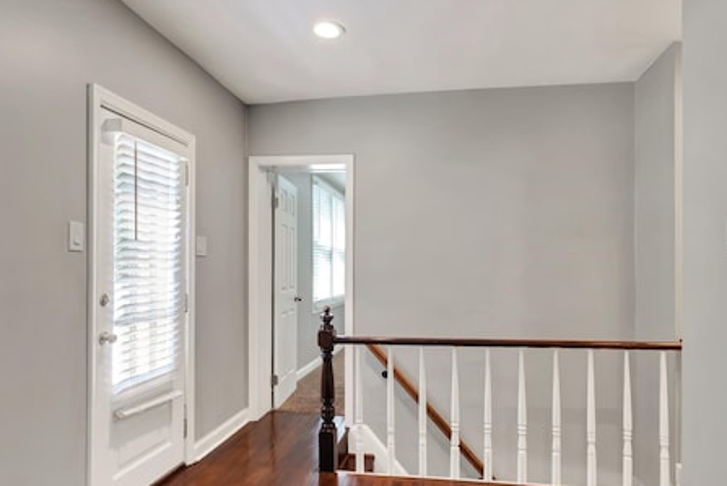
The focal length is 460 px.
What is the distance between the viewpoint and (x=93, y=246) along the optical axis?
207 cm

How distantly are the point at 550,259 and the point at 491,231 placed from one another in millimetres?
452

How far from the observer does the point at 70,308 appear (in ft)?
6.40

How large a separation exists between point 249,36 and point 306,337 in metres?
3.38

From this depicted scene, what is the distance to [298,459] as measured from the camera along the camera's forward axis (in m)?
2.77

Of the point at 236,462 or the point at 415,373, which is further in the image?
the point at 415,373

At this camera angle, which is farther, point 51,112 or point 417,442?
point 417,442

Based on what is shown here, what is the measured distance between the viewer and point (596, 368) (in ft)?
9.98

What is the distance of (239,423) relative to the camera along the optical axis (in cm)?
334

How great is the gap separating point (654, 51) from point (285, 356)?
138 inches

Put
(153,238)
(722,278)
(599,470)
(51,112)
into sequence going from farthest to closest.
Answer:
1. (599,470)
2. (153,238)
3. (51,112)
4. (722,278)

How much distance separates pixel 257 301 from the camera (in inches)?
139

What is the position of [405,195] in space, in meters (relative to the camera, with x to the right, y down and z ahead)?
(0.32, -0.34, 3.40)

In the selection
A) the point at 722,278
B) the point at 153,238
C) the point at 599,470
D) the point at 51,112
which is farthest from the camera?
the point at 599,470

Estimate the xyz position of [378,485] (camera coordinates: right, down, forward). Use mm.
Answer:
(81, 1298, 2355)

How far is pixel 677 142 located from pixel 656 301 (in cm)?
95

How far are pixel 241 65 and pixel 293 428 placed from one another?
2.52 m

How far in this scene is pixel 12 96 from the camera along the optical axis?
5.72 feet

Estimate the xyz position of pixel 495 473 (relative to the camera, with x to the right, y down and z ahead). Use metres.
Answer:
(0.95, 1.67, 3.14)

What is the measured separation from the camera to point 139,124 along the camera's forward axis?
2.41 meters

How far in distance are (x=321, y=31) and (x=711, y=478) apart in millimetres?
2610

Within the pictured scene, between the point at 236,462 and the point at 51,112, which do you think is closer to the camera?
the point at 51,112

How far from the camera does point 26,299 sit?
1752 mm
